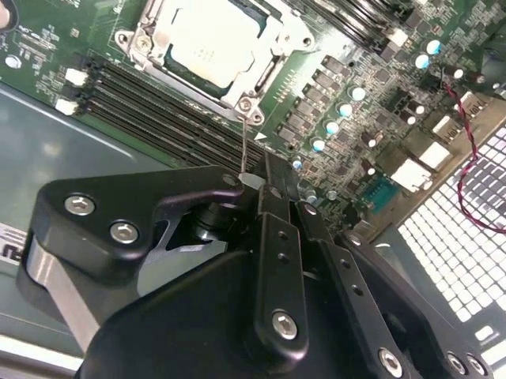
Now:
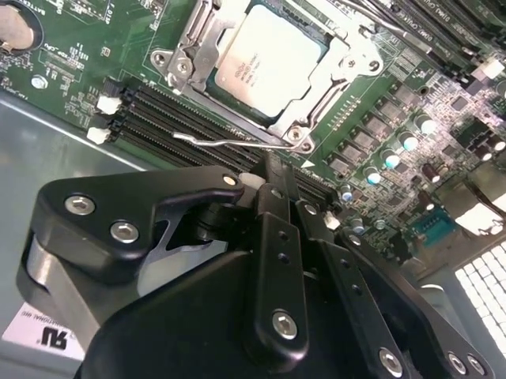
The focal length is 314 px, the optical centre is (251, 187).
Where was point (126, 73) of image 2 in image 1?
[93, 53]
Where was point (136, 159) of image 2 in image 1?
[104, 135]
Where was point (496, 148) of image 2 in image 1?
[417, 112]
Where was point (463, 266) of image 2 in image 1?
[404, 222]
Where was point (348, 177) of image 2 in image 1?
[297, 148]
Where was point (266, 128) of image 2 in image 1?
[219, 99]
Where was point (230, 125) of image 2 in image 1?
[188, 100]
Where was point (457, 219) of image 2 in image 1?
[392, 176]
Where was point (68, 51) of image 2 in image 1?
[40, 33]
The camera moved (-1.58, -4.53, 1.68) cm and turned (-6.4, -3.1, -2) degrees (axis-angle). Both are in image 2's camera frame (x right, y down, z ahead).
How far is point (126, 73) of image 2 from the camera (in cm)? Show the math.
Match in image 1: (93, 53)
Lens distortion: small
Without the rotation = (93, 53) rotated by (6.4, 3.1, 2) degrees = (111, 8)
Disparity in y = 8 - 73 = -65 px
Pixels from centre = 8 - 187 = -179 px
Depth = (focal length * move down - pixels from centre * move ahead) / disparity = (314 * (-4.53) - (-179) * 1.68) / (-65) = (-1422.42 - (-300.72)) / (-65) = -1121.7 / (-65) = 17.3 cm
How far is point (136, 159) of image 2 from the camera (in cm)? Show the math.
Match in image 1: (104, 135)
Lens distortion: small
Without the rotation = (104, 135) rotated by (6.4, 3.1, 2) degrees = (123, 95)
Disparity in y = 95 - 159 = -64 px
Pixels from centre = 95 - 187 = -92 px
Depth = (focal length * move down - pixels from centre * move ahead) / disparity = (314 * (-4.53) - (-92) * 1.68) / (-64) = (-1422.42 - (-154.56)) / (-64) = -1267.86 / (-64) = 19.8 cm
